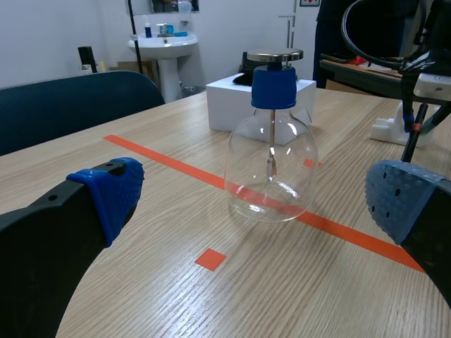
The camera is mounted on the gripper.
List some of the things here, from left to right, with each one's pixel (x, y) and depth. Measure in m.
1. dark blue chair: [37, 113], 0.509 m
2. blue bottle: [147, 27], 2.231 m
3. cardboard box: [149, 67], 2.299 m
4. metal faucet: [163, 33], 2.263 m
5. white sink: [165, 50], 2.113 m
6. orange tape square: [211, 259], 0.233 m
7. white box: [228, 103], 0.457 m
8. clear glass jar: [270, 170], 0.239 m
9. orange tape strip: [378, 246], 0.242 m
10. white plastic bracket: [391, 130], 0.433 m

